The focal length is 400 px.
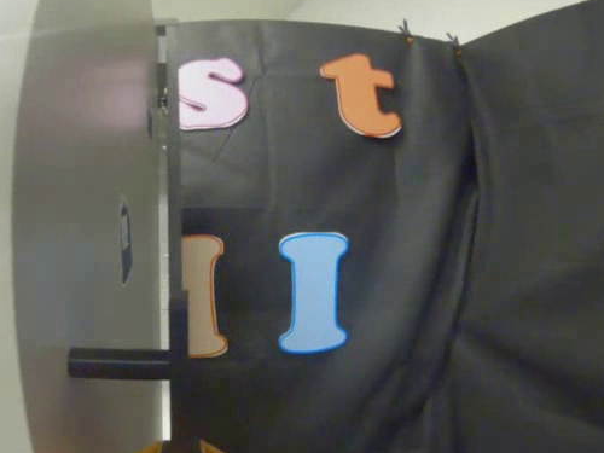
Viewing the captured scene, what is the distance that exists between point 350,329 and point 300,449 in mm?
400

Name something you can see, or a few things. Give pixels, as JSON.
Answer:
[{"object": "door", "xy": [58, 237]}]

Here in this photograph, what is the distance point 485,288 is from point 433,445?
53.6cm

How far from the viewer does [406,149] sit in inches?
39.54

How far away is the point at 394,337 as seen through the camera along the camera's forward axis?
947 millimetres

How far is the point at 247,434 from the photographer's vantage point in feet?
2.87

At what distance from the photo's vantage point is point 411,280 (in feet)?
3.15

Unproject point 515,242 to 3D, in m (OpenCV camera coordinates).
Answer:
(0.533, 0.017, 0.875)

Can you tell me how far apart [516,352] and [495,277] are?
212mm

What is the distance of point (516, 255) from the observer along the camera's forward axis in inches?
34.13

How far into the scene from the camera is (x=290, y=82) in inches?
38.35

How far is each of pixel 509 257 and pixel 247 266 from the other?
2.133 feet

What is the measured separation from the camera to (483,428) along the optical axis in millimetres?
827

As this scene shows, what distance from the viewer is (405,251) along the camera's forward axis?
3.192 ft

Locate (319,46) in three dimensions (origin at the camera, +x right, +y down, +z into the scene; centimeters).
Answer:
(8.8, -57.4, 100.8)
